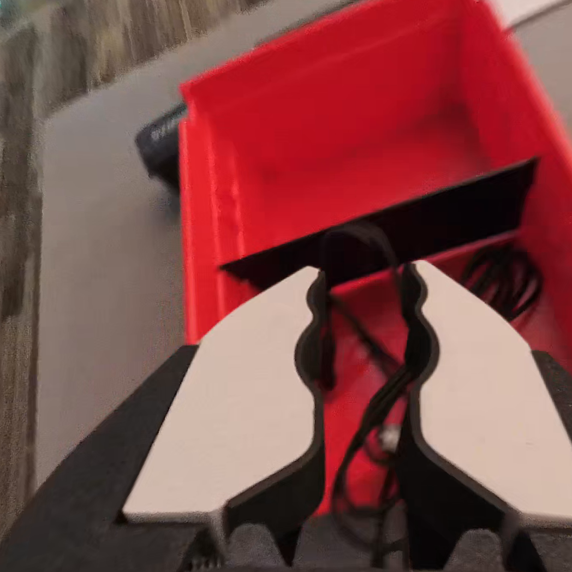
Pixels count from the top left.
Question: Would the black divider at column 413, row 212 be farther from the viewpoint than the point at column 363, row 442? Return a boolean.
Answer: true

